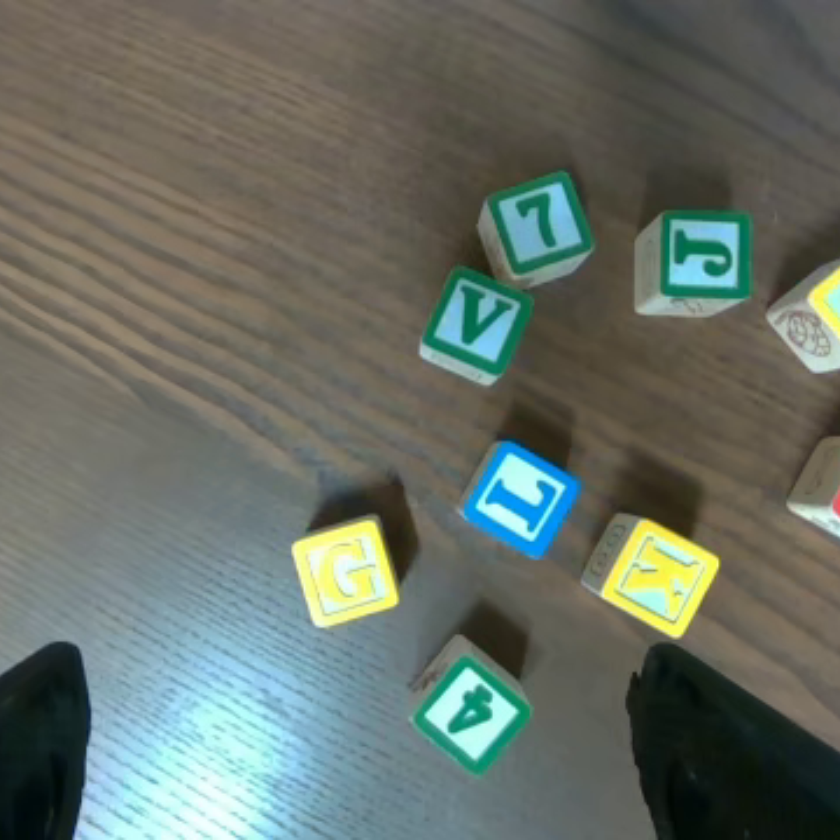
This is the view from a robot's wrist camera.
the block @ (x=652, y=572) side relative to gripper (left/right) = right
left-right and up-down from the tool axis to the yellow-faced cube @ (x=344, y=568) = 0.002 meters to the left; 0.085 meters down
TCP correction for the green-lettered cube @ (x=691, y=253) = 0.115 meters to the right; 0.011 meters up
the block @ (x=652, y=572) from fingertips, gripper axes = 0.099 meters to the right; 0.082 meters down; 0.131 meters forward
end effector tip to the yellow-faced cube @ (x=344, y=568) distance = 0.161 meters
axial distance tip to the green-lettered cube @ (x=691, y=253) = 0.183 meters
